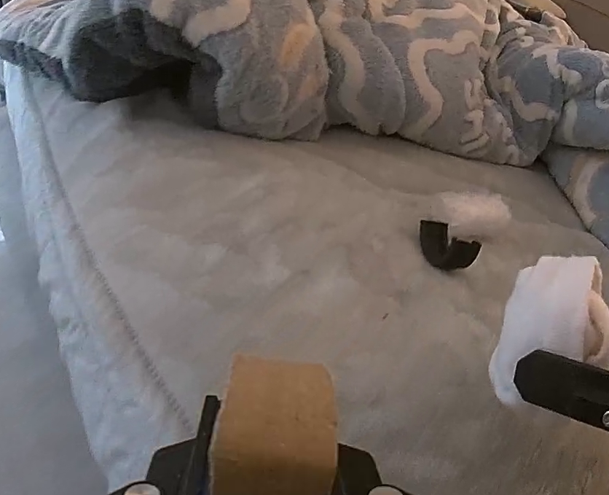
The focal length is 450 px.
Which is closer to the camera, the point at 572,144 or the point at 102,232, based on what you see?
the point at 102,232

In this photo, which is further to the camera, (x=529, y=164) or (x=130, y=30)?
(x=529, y=164)

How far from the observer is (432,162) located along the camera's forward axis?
425mm

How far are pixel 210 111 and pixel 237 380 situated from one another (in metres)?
0.29

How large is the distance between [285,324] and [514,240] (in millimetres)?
231

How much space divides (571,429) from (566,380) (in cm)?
9.6

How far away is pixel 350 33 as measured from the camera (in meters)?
0.36

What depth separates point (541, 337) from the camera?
5.33 inches

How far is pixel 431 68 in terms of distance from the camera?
393 mm

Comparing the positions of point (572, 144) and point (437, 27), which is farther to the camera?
point (572, 144)

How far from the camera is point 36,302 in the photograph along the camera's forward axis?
0.70m

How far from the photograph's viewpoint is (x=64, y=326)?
0.29 m

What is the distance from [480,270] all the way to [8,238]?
908 mm

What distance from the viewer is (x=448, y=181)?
403 millimetres

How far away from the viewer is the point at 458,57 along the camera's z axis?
0.41m

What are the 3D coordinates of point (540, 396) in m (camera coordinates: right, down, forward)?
(0.080, 0.047, 0.129)

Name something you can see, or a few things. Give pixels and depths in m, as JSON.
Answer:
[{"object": "squashed cardboard tube", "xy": [274, 442], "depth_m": 0.072}, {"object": "white fluffy scrap", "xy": [477, 209], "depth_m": 0.305}, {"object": "bed", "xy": [237, 224], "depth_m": 0.258}, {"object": "black clip", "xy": [448, 249], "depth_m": 0.269}]

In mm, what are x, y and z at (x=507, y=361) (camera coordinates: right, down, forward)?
(75, 39, 148)
